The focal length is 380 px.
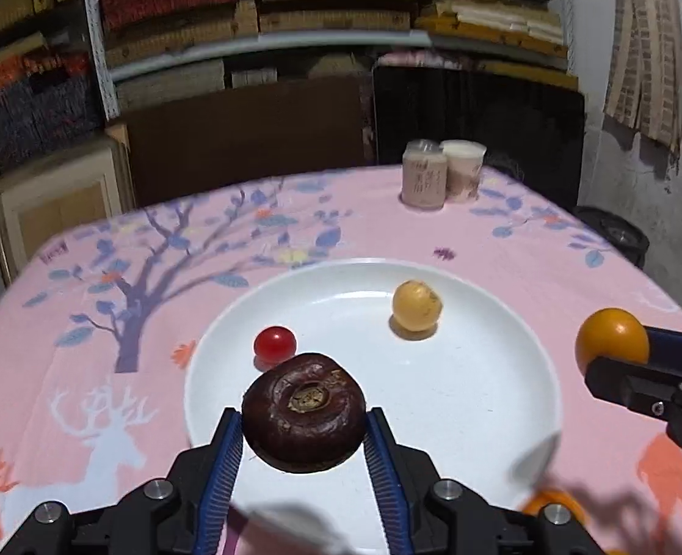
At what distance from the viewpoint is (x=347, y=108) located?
125.4 centimetres

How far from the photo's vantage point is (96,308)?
13.88 inches

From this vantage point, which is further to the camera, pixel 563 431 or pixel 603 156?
pixel 603 156

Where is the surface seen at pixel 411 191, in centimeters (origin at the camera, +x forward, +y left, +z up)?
(53.2, -10.3, 12.7)

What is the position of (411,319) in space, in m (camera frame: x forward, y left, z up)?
(0.292, -0.056, -0.032)

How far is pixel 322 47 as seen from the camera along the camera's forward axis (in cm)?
120.8

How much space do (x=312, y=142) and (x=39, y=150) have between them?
1.091m

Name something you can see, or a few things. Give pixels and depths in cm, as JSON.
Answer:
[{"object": "white plate", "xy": [521, 352], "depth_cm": 26.4}, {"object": "cherry tomato", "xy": [274, 343], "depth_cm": 26.4}, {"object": "yellow fruit", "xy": [416, 303], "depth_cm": 29.0}, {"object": "dark brown fruit", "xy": [304, 413], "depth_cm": 11.1}]

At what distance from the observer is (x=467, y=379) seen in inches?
10.44

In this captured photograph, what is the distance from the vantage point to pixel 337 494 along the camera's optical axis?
191mm

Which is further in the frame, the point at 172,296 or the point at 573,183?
the point at 573,183

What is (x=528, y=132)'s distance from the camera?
1.324 meters

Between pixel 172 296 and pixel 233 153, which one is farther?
pixel 233 153

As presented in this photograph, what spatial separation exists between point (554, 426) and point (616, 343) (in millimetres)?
98

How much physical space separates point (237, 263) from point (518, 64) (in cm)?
151.1

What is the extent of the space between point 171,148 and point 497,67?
1.279 m

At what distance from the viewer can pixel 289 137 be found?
125.8 centimetres

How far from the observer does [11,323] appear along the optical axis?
32.5 centimetres
